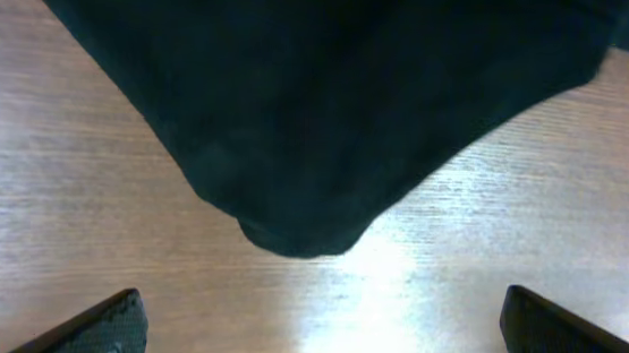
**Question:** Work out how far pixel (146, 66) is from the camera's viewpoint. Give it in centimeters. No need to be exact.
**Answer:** 13 cm

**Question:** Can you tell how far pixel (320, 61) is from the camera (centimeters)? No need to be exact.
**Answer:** 14 cm

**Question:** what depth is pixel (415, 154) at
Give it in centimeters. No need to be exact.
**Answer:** 16 cm

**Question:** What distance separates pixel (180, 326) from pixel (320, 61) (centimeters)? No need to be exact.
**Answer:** 15 cm

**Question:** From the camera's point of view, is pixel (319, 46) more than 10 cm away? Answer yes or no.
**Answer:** yes

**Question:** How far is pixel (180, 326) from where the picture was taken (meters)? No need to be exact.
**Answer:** 0.19 m

